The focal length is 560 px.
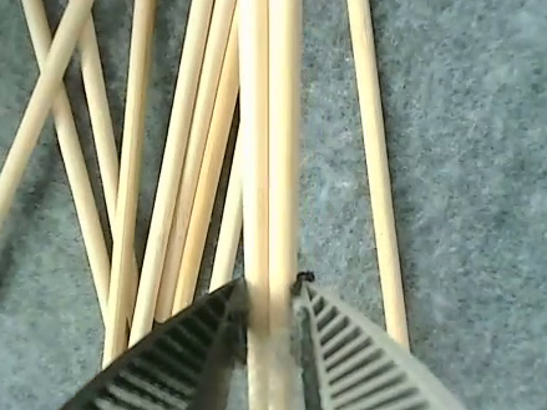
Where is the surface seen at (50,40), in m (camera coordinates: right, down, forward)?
(-0.064, -0.047, 0.163)

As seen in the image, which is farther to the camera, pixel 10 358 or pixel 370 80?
pixel 10 358

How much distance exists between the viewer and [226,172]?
0.160 meters

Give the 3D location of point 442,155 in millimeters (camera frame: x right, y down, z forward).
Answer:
(45, -13, 150)

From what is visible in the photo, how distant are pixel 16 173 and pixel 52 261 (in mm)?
29

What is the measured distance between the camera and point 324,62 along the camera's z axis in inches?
5.97

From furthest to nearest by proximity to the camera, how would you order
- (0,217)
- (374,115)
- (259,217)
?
(0,217)
(374,115)
(259,217)

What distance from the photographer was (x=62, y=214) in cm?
17.3

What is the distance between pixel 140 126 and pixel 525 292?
0.115m

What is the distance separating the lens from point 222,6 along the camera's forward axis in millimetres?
147

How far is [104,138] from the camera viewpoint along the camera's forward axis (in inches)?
6.40

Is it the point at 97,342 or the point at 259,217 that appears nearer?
the point at 259,217

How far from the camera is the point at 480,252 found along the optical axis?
0.500 ft

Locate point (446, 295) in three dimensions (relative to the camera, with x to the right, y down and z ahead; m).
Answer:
(0.048, 0.025, 0.156)

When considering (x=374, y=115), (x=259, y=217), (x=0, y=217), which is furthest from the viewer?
(x=0, y=217)

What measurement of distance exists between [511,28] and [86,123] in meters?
0.119

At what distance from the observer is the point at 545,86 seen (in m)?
0.143

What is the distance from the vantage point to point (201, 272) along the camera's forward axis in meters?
0.167

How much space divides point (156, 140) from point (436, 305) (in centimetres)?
9.3

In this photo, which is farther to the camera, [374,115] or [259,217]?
[374,115]

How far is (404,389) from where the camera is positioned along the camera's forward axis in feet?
0.302
